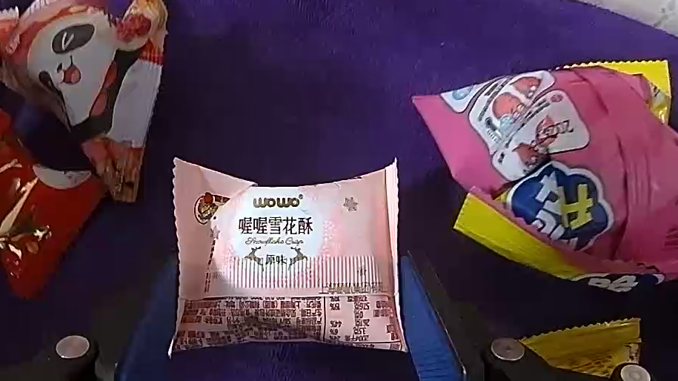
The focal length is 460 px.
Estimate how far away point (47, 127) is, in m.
0.177
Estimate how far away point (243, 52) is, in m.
0.183
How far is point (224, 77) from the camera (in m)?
0.179
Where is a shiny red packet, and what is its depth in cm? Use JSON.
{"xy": [22, 217], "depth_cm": 14.5}
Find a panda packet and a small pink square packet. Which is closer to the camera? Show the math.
Panda packet: pixel (75, 68), depth: about 13.6 cm
Small pink square packet: pixel (285, 253), depth: about 11.2 cm
Depths: 11.2 < 13.6
Closer: small pink square packet
